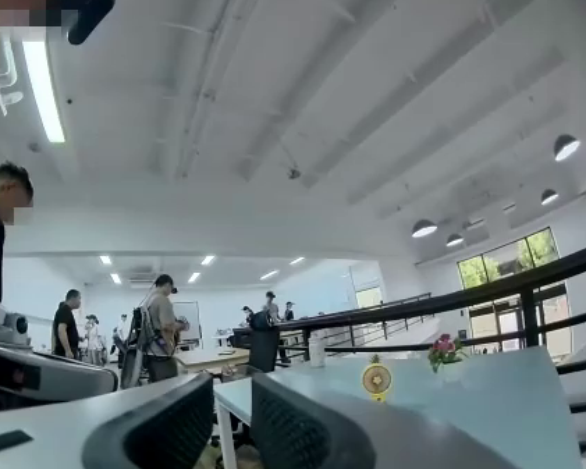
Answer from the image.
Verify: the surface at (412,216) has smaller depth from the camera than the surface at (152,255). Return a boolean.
false
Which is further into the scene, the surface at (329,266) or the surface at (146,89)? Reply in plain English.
the surface at (329,266)
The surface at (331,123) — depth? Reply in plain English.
The surface at (331,123) sits about 3.18 m away.
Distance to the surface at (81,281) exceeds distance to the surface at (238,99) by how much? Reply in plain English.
1.11 m.
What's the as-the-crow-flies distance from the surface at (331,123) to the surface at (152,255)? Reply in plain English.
Straight line: 3.24 m.
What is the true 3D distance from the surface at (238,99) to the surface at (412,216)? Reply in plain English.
roughly 5.41 m
